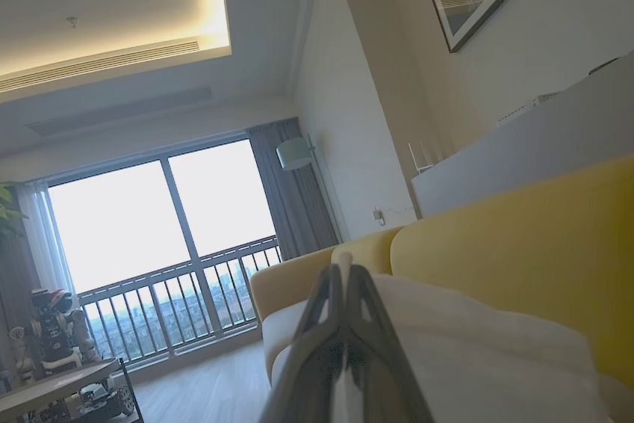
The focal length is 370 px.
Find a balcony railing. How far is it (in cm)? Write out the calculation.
Position in the image: (147, 312)
Opposite edges: (176, 264), (199, 342)
Span in pixels = sqrt((199 - 176)**2 + (342 - 264)**2) = 81 px
Actual span ~ 82.0 cm
Depth = focal length * actual span / span in pixels = 370 * 82.0 / 81 = 374.6 cm
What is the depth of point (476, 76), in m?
1.579
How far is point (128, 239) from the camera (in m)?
3.605
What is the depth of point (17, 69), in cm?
244.1
